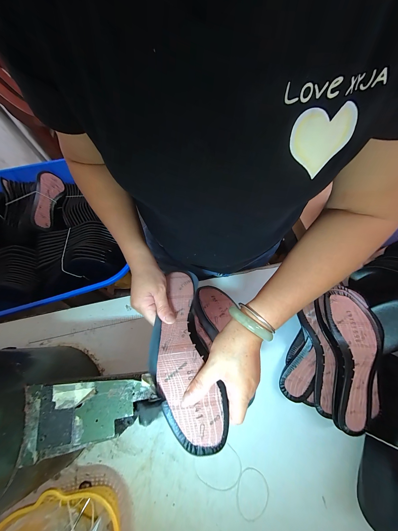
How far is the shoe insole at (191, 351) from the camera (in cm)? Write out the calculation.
Endpoints: (168, 274), (216, 453)
Physical size ≈ 28.2 cm
Apparent size = √((216 − 168)² + (453 − 274)²) = 185 px
Focal length ≈ 190 px
Distance from the camera = focal length × physical size ÷ apparent size = 190 × 28.2 ÷ 185 = 29.0 cm
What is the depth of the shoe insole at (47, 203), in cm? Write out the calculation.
Endpoints: (52, 173), (41, 229)
Physical size ≈ 17.7 cm
Apparent size = √((52 − 41)² + (229 − 173)²) = 57 px
Distance from the camera = focal length × physical size ÷ apparent size = 190 × 17.7 ÷ 57 = 59.0 cm
